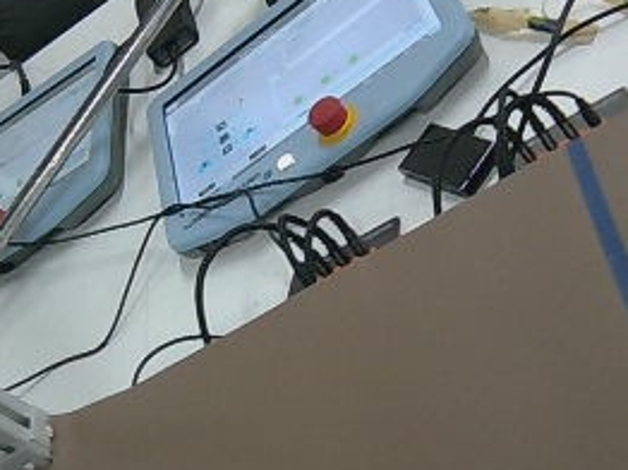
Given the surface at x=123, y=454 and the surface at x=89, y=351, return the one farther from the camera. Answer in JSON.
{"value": "surface at x=89, y=351"}
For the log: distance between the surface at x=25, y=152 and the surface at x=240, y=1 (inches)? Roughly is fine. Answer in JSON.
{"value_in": 11}
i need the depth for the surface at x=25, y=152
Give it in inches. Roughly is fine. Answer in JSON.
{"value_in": 45}
